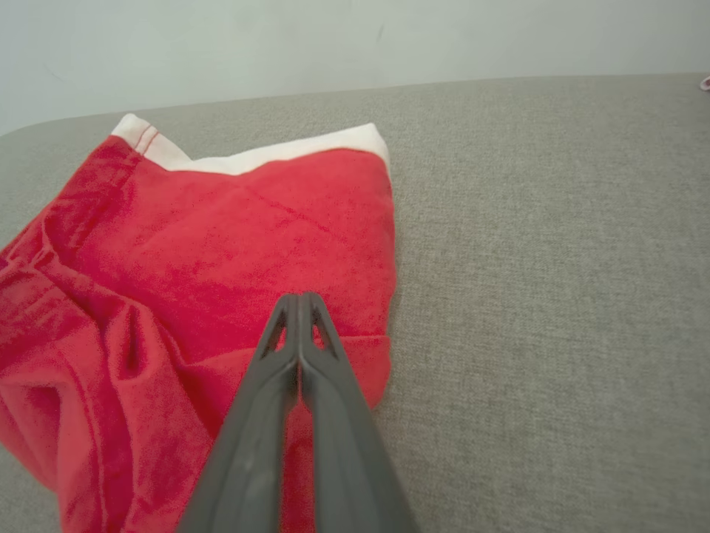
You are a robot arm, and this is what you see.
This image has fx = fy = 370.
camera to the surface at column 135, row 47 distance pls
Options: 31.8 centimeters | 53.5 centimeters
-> 53.5 centimeters
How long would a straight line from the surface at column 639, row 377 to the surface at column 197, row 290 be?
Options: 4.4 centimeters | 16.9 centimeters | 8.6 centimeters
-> 16.9 centimeters
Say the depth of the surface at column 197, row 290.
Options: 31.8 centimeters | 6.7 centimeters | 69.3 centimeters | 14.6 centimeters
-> 14.6 centimeters
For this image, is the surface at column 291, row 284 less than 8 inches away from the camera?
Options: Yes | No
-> Yes
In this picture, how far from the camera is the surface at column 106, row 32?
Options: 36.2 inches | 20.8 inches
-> 20.8 inches
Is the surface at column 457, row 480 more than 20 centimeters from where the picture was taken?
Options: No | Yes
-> No
